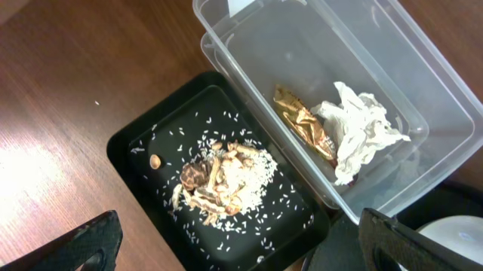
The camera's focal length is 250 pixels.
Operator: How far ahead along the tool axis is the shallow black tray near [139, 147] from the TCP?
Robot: The shallow black tray near [139, 147] is 10 in ahead.
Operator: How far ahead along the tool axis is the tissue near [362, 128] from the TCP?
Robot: The tissue near [362, 128] is 9 in ahead.
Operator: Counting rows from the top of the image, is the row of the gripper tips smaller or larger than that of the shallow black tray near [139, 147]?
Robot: The row number is larger for the gripper tips.
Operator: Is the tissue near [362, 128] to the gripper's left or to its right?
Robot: From what I can see, right.
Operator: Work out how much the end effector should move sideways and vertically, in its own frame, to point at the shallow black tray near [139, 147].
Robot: The in-plane displacement from the gripper axis to the shallow black tray near [139, 147] amounts to 6 in left and 4 in down.
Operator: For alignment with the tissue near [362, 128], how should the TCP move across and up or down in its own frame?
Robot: The alignment correction needed for the tissue near [362, 128] in the gripper's own frame is 6 in right and 2 in down.
